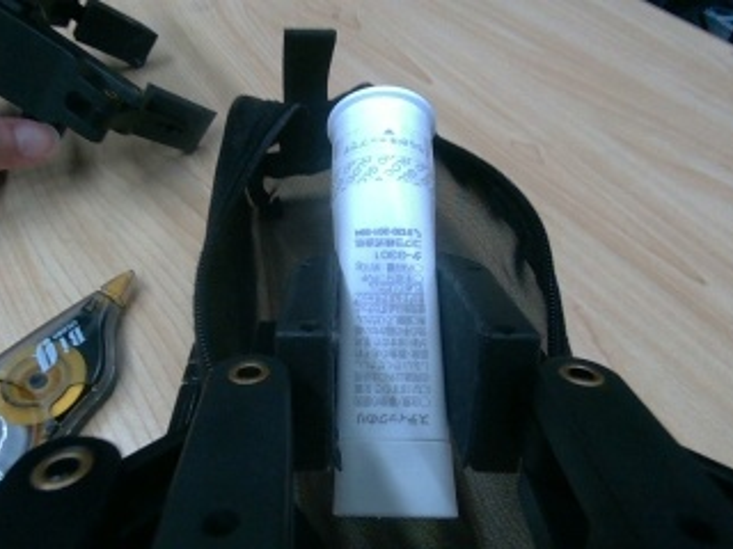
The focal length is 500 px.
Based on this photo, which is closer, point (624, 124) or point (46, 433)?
point (46, 433)

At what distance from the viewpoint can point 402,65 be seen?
12.16 inches

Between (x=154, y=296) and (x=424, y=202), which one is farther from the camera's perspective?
(x=154, y=296)

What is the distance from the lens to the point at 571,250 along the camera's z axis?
233mm

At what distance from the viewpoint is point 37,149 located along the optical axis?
202 mm

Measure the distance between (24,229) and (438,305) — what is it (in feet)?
0.690

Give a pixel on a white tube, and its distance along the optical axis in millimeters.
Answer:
[385,284], 96 millimeters

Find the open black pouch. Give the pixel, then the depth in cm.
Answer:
(230, 181), 14.0 cm

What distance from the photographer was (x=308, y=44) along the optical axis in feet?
0.566

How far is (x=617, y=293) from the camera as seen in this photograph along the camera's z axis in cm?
22.1

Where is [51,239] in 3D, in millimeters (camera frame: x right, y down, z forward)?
(-142, -16, 215)

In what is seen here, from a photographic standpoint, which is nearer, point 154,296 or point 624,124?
point 154,296

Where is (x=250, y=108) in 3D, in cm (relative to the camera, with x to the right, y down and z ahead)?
(-4.1, -5.9, 17.5)

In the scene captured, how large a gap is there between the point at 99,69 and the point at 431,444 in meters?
0.193

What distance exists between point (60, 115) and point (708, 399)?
27.0 cm

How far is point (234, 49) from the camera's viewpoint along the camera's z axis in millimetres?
310

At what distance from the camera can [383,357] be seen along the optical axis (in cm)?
9.1

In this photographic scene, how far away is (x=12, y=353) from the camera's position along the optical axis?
168 millimetres

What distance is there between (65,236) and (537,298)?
20.1 cm
